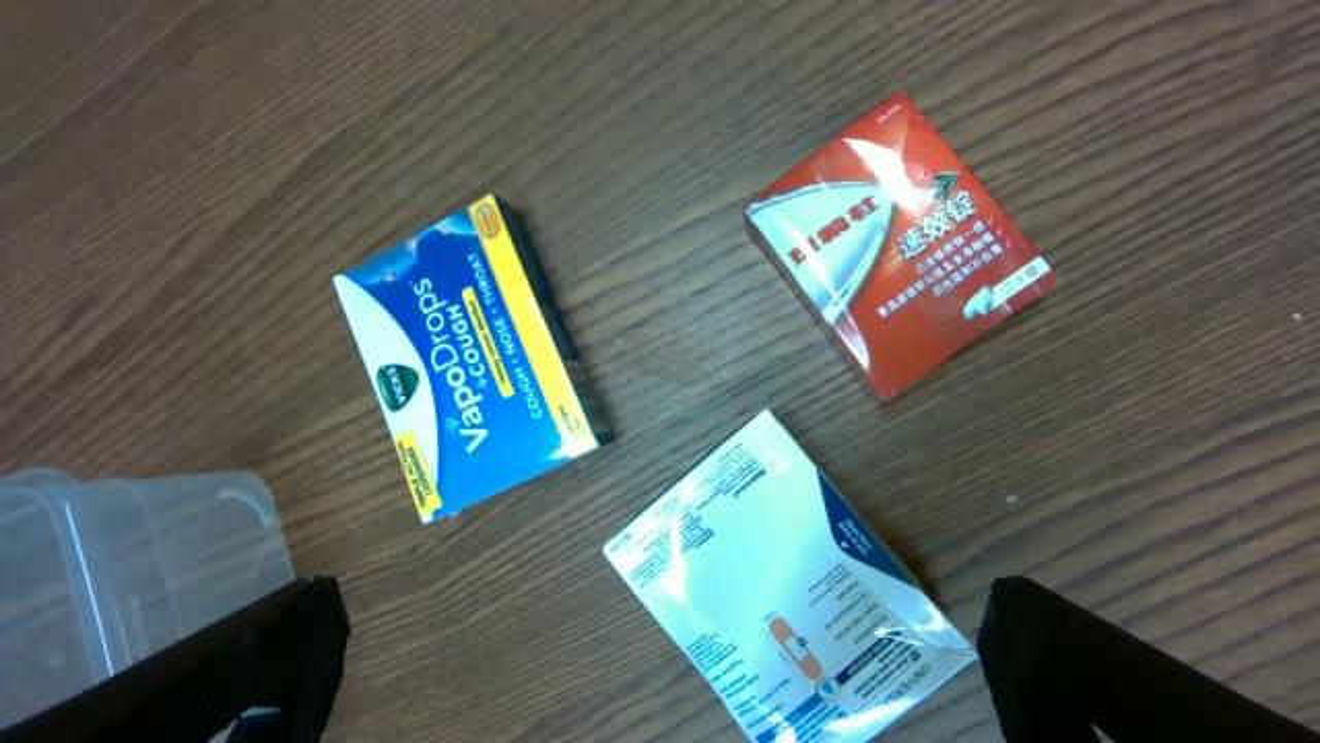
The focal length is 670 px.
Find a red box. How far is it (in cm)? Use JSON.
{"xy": [904, 256], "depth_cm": 23.4}
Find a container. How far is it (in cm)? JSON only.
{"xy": [139, 558], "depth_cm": 22.1}
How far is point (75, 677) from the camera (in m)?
0.336
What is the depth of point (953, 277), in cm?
23.1
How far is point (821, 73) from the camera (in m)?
0.271
